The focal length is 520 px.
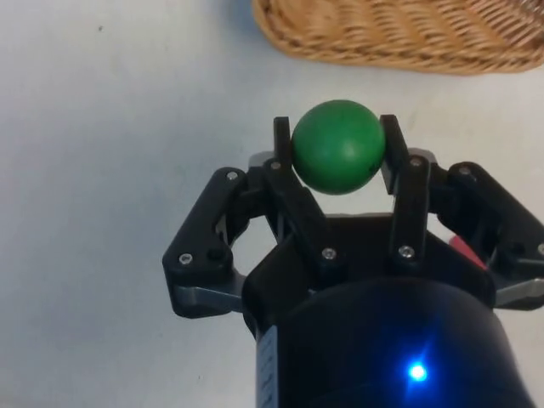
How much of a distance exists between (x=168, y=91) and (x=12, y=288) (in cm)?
23.4

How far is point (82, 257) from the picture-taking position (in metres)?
0.44

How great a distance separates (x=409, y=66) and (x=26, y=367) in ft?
1.48

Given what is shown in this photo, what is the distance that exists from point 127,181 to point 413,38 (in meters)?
0.23

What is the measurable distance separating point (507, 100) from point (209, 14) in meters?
0.23

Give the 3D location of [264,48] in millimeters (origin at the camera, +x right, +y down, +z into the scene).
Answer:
(-6, -113, 357)

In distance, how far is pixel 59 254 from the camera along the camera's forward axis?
1.445ft

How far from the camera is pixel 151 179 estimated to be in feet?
1.33

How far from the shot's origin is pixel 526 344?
53.6 cm

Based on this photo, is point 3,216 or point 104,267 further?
point 104,267

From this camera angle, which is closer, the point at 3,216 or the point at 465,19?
the point at 465,19

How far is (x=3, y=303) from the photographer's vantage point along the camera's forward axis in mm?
466

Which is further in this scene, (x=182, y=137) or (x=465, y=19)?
(x=182, y=137)

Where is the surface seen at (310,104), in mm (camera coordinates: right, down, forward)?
(27, -80, 380)

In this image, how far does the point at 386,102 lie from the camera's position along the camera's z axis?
38.2 centimetres

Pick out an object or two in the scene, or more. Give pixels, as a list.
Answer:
- green ball (337,145)

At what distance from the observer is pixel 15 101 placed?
14.48 inches

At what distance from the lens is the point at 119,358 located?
512 millimetres
